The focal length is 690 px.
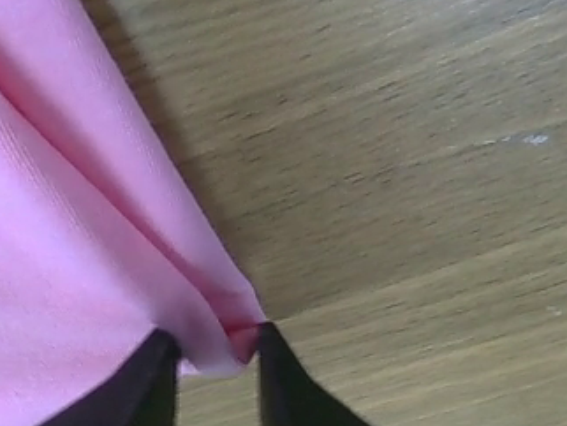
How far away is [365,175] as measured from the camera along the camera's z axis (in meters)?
0.13

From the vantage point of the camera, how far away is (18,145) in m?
0.11

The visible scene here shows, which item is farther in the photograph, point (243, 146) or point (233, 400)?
point (233, 400)

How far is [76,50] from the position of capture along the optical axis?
0.340 feet

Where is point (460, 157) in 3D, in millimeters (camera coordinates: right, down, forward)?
(32, -10, 128)

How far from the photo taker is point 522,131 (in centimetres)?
12.5

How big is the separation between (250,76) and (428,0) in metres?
0.03

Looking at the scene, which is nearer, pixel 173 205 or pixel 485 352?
pixel 173 205

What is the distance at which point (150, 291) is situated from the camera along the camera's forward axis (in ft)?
0.42

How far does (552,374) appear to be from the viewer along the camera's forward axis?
17.3 cm

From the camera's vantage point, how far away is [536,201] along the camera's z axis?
136mm

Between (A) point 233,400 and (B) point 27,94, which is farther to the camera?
(A) point 233,400

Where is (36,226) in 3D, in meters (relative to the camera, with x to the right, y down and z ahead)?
(-0.043, 0.002, 0.118)

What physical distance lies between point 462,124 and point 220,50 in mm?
44

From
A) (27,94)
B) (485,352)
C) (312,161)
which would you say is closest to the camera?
(27,94)

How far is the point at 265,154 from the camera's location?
125mm

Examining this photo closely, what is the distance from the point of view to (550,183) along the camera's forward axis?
133 millimetres

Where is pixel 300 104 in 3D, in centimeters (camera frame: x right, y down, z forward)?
(0.3, -1.8, 11.9)

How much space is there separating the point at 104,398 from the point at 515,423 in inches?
5.05

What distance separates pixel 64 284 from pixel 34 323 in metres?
0.01

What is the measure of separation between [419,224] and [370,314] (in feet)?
0.09

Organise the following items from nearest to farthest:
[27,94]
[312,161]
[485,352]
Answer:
[27,94] < [312,161] < [485,352]
